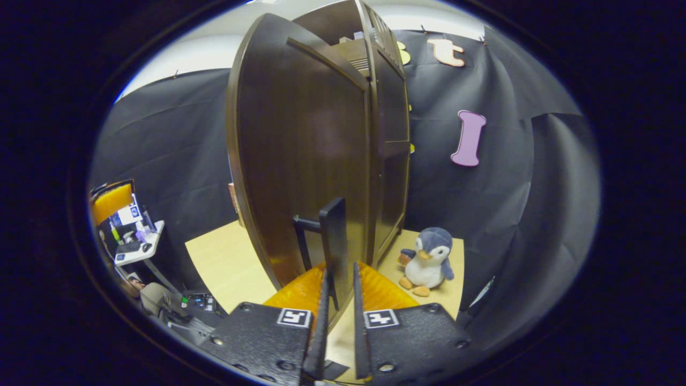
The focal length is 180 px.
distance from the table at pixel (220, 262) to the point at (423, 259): 148 millimetres
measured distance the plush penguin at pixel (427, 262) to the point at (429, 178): 103 millimetres
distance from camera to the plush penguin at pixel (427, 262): 72 millimetres
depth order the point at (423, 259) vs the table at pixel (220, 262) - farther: the table at pixel (220, 262)
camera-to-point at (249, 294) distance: 80 millimetres
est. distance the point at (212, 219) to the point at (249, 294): 290 millimetres
